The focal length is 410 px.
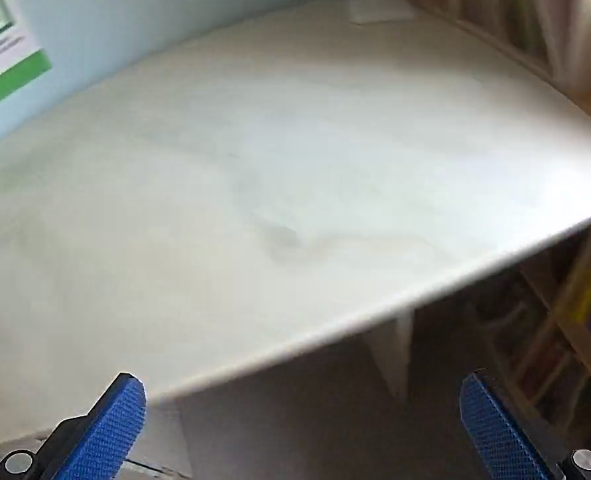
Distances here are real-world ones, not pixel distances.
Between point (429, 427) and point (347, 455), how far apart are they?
0.676 feet

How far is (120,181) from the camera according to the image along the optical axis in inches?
17.54

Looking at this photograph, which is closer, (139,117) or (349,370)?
(139,117)

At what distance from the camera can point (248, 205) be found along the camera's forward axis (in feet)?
1.22

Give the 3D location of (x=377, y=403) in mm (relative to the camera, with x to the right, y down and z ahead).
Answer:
(201, 400, 930)

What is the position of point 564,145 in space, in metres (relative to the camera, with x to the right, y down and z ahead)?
(0.271, -0.101, 0.341)

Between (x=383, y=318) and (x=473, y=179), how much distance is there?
0.16 meters

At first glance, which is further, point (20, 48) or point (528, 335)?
point (528, 335)

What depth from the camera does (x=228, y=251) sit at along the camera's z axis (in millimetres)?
339

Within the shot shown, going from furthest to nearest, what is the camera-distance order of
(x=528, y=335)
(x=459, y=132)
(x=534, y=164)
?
1. (x=528, y=335)
2. (x=459, y=132)
3. (x=534, y=164)

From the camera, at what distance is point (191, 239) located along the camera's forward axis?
14.10 inches

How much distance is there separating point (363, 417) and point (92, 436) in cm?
94.4

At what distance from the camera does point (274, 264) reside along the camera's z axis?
12.61 inches

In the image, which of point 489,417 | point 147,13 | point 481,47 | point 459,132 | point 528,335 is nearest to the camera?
point 489,417

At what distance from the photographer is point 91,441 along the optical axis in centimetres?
7.9

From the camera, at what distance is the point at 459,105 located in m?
0.41

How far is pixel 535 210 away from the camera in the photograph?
0.30 meters

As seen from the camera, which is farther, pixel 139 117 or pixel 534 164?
pixel 139 117

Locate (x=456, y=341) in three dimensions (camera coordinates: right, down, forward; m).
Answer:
(0.420, 0.262, 0.981)

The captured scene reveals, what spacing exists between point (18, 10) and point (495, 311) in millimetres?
1221

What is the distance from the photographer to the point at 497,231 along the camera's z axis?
0.969ft

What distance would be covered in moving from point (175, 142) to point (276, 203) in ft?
0.62

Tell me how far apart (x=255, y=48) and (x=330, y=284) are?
1.566 feet
